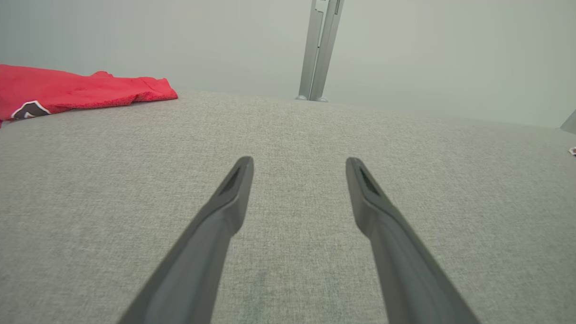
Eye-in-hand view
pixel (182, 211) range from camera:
184 mm.
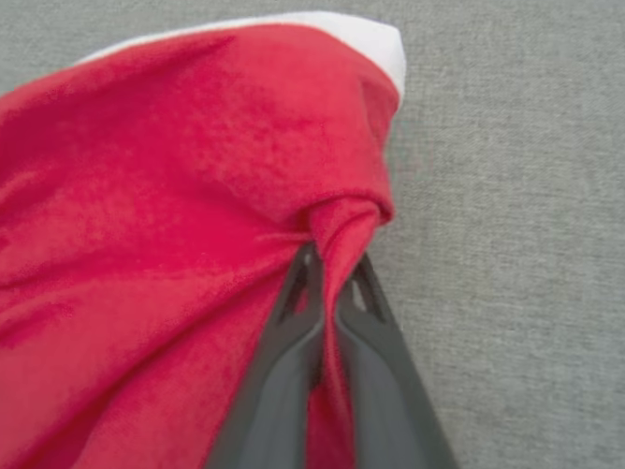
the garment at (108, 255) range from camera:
133 mm.
